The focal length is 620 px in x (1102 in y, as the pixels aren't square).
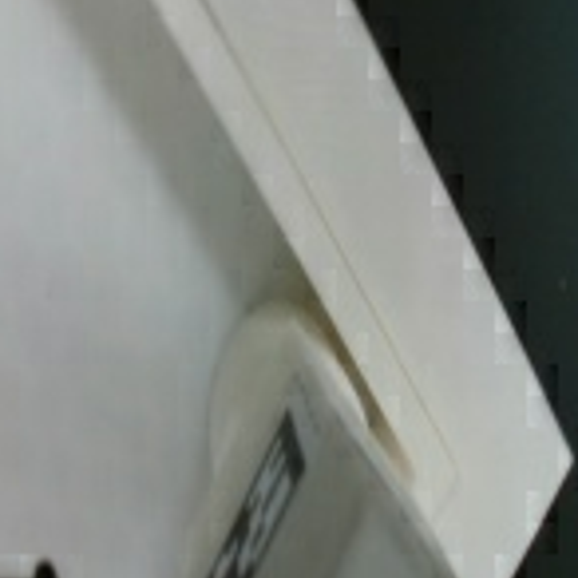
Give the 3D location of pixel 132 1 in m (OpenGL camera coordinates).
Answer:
(-0.033, 0.035, -0.134)

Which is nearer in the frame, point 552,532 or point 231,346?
point 231,346

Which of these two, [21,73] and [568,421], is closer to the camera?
[21,73]

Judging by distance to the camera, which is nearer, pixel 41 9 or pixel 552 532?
pixel 41 9

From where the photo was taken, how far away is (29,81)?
13.2 centimetres

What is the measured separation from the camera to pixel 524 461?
13.7 centimetres

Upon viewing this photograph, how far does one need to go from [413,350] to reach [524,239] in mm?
52

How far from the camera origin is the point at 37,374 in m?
0.14

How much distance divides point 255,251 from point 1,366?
0.189 feet

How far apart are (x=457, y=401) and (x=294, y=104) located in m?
0.05

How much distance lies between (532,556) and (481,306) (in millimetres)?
66

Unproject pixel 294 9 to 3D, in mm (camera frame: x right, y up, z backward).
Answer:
(1, 29, -115)

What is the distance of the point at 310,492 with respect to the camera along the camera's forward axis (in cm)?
7.1

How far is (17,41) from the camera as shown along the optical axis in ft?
0.43

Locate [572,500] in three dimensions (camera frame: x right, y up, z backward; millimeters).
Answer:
(79, -33, -175)

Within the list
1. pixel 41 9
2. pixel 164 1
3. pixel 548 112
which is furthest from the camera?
pixel 548 112

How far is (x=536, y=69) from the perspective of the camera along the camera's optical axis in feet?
0.52

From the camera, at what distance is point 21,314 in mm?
137

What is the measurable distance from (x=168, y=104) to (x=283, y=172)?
0.110 feet

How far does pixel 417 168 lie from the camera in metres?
0.12

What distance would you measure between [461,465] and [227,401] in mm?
50

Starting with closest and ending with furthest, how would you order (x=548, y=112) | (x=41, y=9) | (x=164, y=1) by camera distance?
(x=164, y=1) < (x=41, y=9) < (x=548, y=112)

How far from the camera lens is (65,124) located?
0.440 ft
